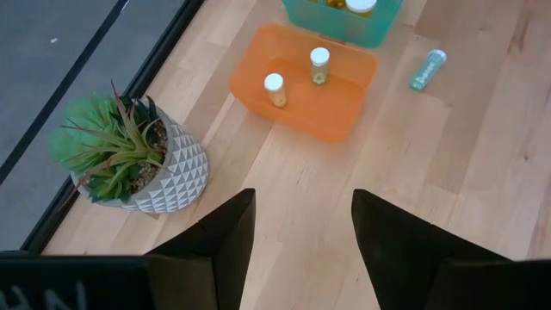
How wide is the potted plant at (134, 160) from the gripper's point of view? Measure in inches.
4.8
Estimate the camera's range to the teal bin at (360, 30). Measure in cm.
43.3
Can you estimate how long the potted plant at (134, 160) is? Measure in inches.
7.4
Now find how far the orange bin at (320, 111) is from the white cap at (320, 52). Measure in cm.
8.9
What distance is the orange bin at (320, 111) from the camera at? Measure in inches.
17.4
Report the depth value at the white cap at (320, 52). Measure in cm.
39.7
